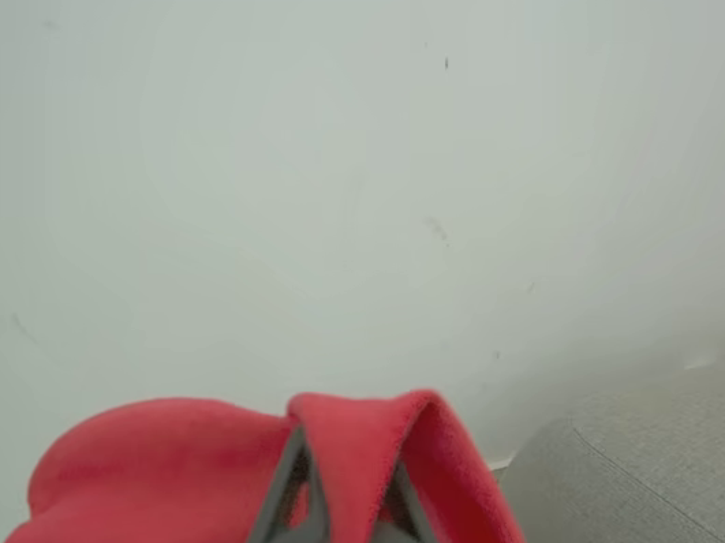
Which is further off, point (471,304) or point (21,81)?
Point (471,304).
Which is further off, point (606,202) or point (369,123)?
Point (606,202).
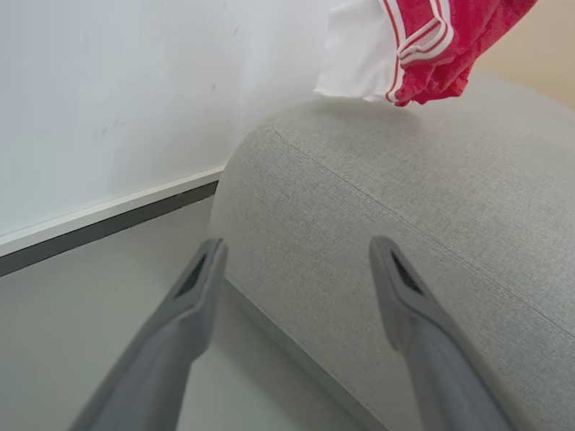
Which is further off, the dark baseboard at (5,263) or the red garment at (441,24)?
The dark baseboard.
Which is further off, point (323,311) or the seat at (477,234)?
Point (323,311).
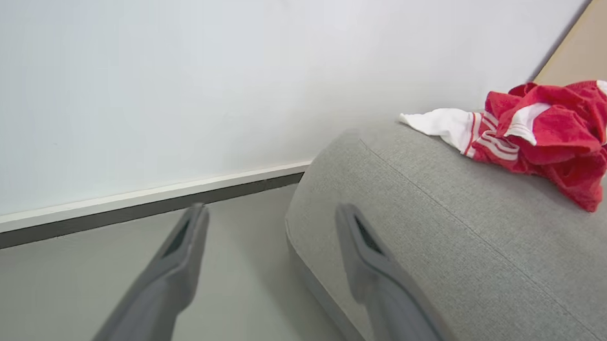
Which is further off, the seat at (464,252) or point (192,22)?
Point (192,22).
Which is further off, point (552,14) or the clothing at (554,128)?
Point (552,14).
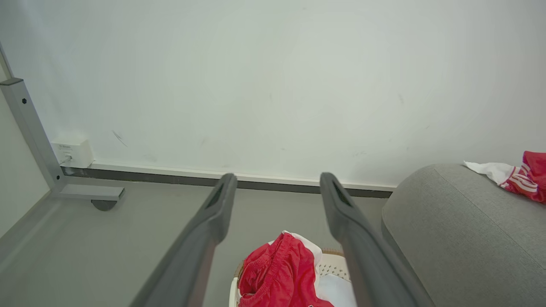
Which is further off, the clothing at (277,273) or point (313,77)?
Point (313,77).
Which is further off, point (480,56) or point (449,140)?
Point (449,140).
